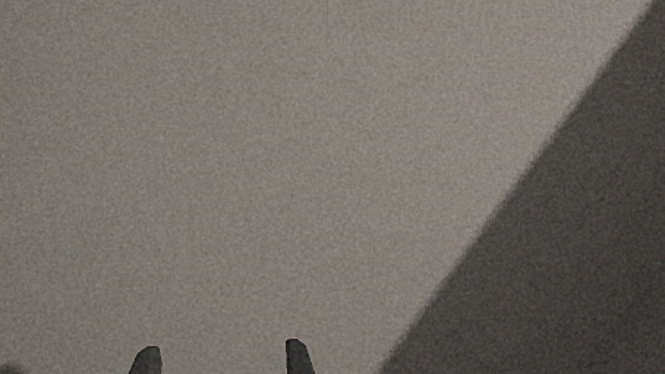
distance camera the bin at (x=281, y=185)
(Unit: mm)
Its depth is about 156 millimeters.

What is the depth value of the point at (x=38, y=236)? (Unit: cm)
Looks like 16.0 centimeters.

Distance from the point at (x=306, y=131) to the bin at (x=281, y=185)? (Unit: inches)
roughly 0.6 inches

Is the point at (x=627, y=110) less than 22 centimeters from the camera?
Yes

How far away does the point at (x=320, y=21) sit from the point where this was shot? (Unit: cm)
Approximately 15.3 centimeters.

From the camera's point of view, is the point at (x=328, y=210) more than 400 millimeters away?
No

